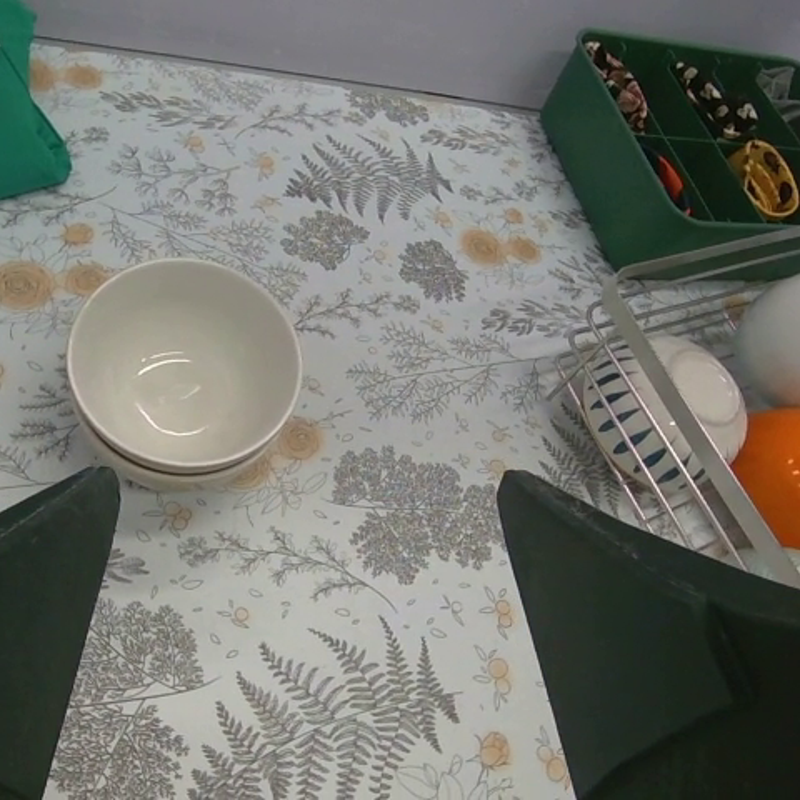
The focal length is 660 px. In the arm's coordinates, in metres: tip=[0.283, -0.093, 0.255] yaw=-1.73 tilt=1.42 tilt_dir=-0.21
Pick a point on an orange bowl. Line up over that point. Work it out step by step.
Orange bowl: at (795, 465)
Where the gripper would land: (187, 657)
Offset right in the image ≈ 0.377 m
Offset up in the image ≈ 0.124 m
Image right, in the arm's axes = (cos(yaw), sin(yaw)) = (cos(-1.73), sin(-1.73)) = (-0.159, -0.987)
Image up, in the arm's axes = (-sin(yaw), cos(yaw)) = (0.987, -0.159)
Move = offset right × image right + offset up × image up = 0.377 × (-0.159, -0.987) + 0.124 × (0.987, -0.159) = (0.062, -0.392) m
New position = tip + move = (0.283, -0.093) + (0.062, -0.392) = (0.345, -0.485) m
Length of the move = √(0.062² + (-0.392)²) = 0.397 m
Lined up before moving (within 0.02 m)? 0.397 ≥ 0.02, so no
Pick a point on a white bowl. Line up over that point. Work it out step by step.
White bowl: at (184, 354)
Where the gripper would land: (187, 657)
Offset right in the image ≈ -0.024 m
Offset up in the image ≈ 0.156 m
Image right, in the arm's axes = (cos(yaw), sin(yaw)) = (cos(-1.73), sin(-1.73)) = (-0.159, -0.987)
Image up, in the arm's axes = (-sin(yaw), cos(yaw)) = (0.987, -0.159)
Move = offset right × image right + offset up × image up = -0.024 × (-0.159, -0.987) + 0.156 × (0.987, -0.159) = (0.158, -0.001) m
New position = tip + move = (0.283, -0.093) + (0.158, -0.001) = (0.441, -0.094) m
Length of the move = √(0.158² + (-0.001)²) = 0.158 m
Lined up before moving (within 0.02 m)? 0.158 ≥ 0.02, so no
